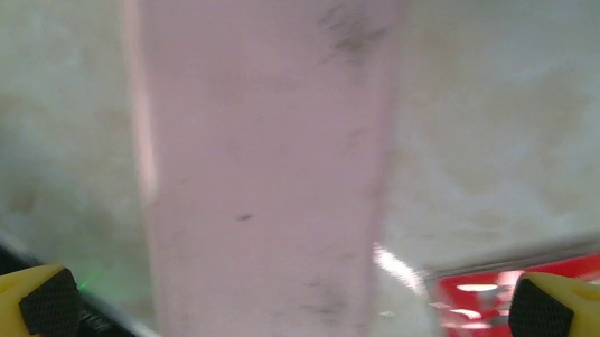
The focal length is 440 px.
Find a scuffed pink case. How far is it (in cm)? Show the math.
Position in the image: (263, 128)
Opposite edges: (134, 130), (391, 130)
Span in pixels = 391 - 134 = 257 px
True span ~ 9.1 cm
Distance from the camera = focal length * true span / span in pixels = 440 * 9.1 / 257 = 15.6 cm
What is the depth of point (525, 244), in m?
0.193
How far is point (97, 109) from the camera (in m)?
0.186
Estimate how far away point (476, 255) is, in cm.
19.6
